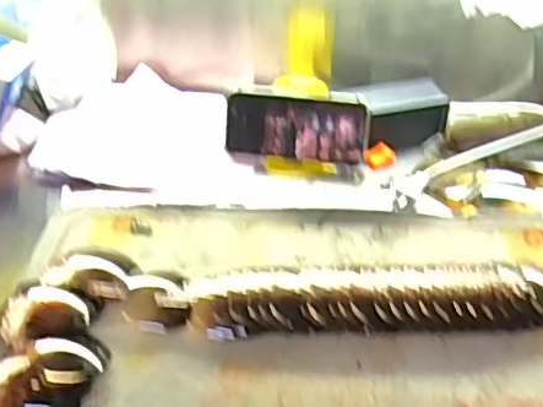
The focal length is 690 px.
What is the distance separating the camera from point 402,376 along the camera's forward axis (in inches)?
20.46

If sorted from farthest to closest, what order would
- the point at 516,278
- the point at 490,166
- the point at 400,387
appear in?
the point at 490,166
the point at 516,278
the point at 400,387

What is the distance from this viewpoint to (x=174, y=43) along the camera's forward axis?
960 millimetres

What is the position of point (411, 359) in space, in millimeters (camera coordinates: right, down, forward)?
(108, 121, 532)

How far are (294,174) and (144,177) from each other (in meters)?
0.16

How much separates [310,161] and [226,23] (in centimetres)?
36.6

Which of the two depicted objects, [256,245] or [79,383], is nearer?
[79,383]

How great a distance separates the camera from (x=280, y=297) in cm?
56.3

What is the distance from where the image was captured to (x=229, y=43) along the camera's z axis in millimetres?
964

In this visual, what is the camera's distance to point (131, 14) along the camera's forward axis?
1013 millimetres

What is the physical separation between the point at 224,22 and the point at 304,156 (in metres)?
0.36

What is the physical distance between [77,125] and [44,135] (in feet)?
0.12

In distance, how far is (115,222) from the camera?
682 mm

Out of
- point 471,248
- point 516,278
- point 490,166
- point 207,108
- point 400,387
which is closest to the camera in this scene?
point 400,387

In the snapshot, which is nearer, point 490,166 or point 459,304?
point 459,304

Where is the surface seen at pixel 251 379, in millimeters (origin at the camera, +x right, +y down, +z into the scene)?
(-15, 133, 524)

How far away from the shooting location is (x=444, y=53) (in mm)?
812

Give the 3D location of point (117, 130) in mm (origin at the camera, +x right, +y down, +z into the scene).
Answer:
(-175, -83, 795)

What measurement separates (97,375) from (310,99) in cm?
35.7

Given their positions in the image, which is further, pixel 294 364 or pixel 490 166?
pixel 490 166

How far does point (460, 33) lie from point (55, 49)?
1.603ft

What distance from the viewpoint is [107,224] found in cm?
68.0

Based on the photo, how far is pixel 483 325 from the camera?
557 millimetres
